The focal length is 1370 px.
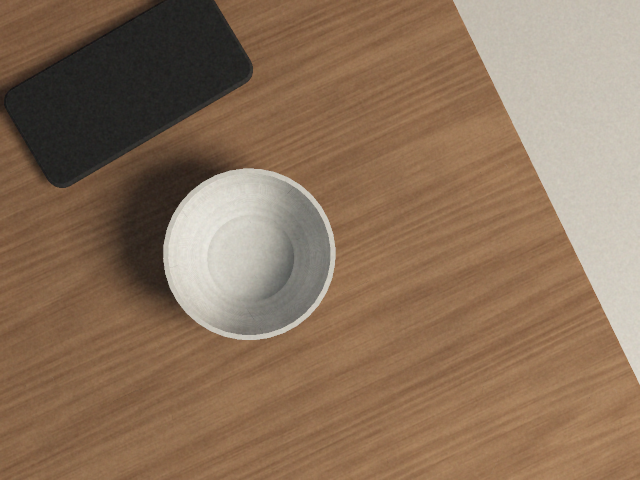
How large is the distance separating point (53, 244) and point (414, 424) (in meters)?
0.254

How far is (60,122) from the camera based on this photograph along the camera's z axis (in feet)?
2.835

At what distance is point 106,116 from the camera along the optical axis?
2.839 ft

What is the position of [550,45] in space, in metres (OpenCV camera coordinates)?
(0.311, -0.262, 1.852)

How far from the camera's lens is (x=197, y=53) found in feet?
2.856

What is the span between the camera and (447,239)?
87.4cm

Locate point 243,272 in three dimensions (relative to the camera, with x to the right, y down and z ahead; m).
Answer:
(-0.048, 0.020, 0.864)

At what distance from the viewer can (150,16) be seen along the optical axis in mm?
871

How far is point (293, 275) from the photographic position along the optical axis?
0.863 meters

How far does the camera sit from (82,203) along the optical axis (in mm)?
868

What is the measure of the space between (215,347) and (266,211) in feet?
0.300

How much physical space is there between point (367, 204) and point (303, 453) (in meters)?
0.162

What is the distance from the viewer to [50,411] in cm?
85.7

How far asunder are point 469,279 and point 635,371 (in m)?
1.011
